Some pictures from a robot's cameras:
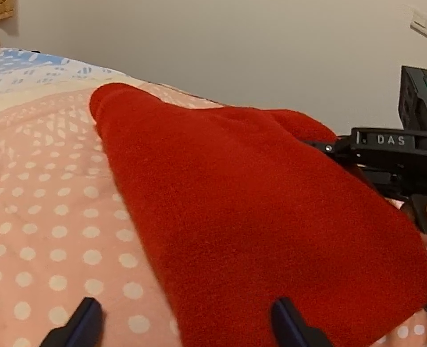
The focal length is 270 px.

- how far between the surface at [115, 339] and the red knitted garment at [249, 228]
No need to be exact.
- Approximately 8cm
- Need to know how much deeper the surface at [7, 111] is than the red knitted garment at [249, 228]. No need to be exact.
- Approximately 16cm
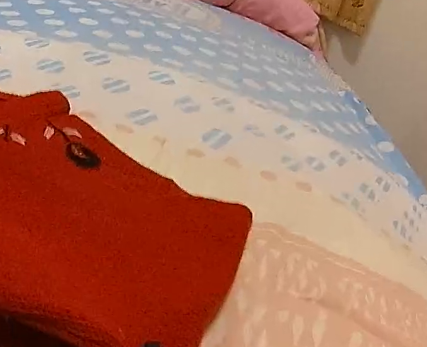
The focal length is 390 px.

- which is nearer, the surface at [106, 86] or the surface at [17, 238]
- The surface at [17, 238]
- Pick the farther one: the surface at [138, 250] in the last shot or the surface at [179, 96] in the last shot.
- The surface at [179, 96] in the last shot
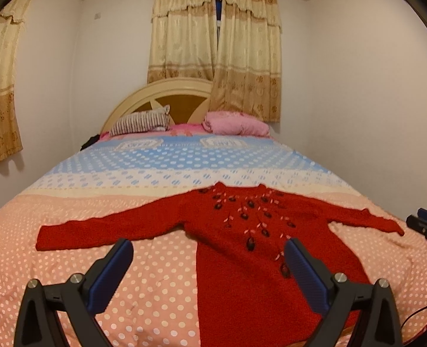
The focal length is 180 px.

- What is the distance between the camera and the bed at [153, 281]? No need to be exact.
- Approximately 25cm
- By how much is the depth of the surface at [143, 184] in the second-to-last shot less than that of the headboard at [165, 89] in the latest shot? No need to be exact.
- 152cm
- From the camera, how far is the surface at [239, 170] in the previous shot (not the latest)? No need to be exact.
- Approximately 32cm
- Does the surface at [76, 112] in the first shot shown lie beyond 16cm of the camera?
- Yes
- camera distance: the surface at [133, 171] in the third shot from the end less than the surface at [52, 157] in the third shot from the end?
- Yes
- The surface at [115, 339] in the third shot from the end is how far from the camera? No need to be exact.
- Approximately 10cm
